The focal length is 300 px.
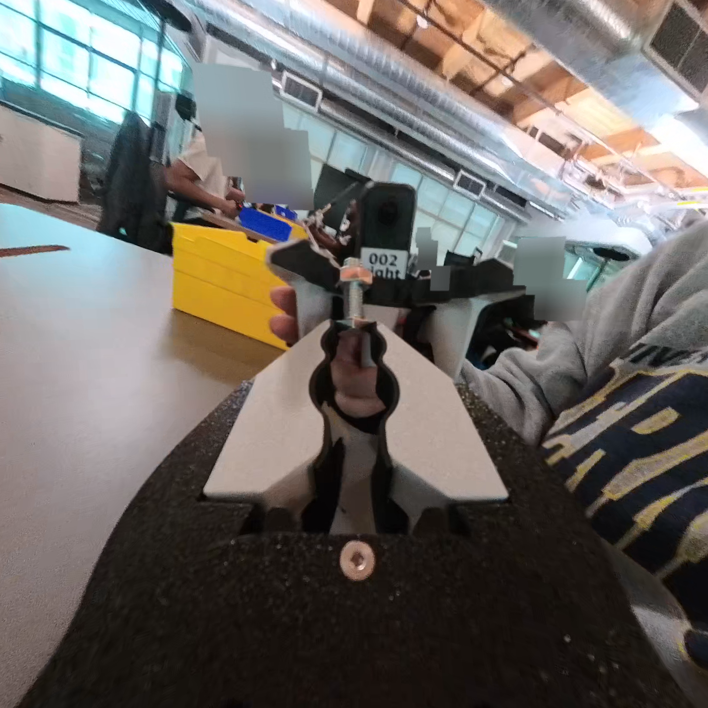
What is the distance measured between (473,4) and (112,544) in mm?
4842

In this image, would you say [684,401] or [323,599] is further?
[684,401]

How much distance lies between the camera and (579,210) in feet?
16.23

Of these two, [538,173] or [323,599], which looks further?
[538,173]

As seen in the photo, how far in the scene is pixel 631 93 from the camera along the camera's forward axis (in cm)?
229.5

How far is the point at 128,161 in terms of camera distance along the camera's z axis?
1526 mm

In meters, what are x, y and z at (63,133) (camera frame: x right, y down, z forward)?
(-3.030, -2.299, 3.099)

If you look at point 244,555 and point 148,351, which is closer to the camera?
point 244,555

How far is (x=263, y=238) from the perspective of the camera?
1602 millimetres

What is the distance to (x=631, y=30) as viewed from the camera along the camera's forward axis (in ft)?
6.48

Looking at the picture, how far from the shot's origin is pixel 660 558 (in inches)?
7.77

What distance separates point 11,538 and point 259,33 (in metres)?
5.84

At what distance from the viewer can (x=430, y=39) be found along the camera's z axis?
3.74 meters

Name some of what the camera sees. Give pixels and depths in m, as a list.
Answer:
- silver bolt (353, 302): 0.136 m
- yellow bin (222, 283): 0.363 m
- grey table (76, 364): 0.229 m
- silver nut (355, 273): 0.134 m

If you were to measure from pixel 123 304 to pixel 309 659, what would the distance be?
0.42 meters

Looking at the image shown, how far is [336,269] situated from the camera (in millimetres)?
162

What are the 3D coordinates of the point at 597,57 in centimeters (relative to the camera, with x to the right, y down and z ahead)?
(175.7, -214.1, 214.6)

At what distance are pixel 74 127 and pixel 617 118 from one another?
6605 mm
